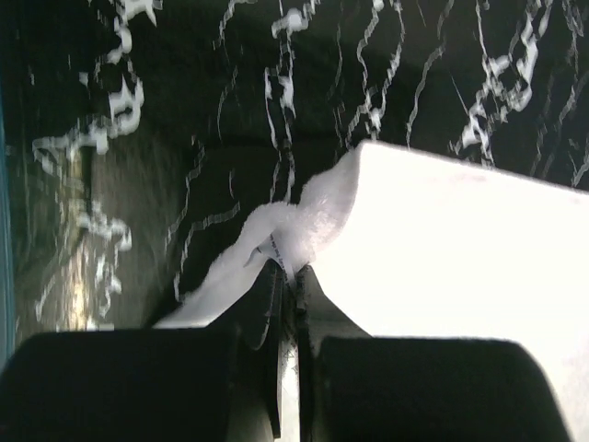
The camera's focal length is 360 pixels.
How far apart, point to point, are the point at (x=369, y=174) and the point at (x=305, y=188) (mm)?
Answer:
49
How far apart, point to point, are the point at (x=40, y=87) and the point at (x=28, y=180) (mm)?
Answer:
47
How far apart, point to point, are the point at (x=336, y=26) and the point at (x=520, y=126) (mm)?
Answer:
182
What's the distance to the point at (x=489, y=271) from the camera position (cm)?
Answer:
32.5
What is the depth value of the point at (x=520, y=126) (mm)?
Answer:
292
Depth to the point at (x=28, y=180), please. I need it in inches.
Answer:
7.2
